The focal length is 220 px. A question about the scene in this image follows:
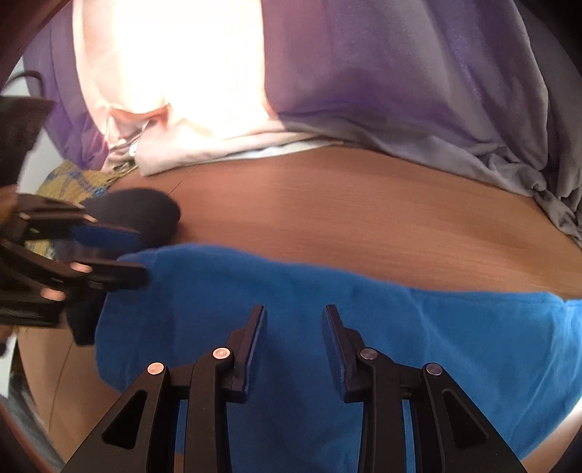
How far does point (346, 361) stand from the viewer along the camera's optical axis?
0.075 meters

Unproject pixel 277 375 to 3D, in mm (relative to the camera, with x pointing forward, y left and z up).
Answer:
(118, 10, -76)

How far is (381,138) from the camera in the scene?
0.998 feet

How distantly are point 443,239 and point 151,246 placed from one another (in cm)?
30.8

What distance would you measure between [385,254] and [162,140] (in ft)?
1.511

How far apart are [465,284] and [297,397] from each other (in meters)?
0.177

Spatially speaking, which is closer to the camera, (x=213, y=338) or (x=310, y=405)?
(x=310, y=405)

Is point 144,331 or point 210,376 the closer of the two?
point 210,376

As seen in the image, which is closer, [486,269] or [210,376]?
[210,376]

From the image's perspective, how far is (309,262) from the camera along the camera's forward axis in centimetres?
20.4

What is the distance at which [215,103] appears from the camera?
0.318 metres

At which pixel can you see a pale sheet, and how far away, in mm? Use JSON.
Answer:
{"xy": [203, 148], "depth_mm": 348}

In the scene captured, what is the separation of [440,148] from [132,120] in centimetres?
58.5

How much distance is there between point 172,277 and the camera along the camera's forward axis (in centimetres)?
14.5

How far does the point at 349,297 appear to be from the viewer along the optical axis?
5.62 inches

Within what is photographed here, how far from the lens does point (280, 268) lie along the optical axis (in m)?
0.150

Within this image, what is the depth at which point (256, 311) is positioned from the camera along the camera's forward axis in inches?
4.21

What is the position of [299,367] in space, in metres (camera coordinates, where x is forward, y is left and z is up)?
(0.121, -0.003, -0.071)

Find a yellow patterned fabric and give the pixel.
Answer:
(72,182)

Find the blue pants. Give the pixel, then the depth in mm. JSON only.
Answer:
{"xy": [409, 333], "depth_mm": 128}
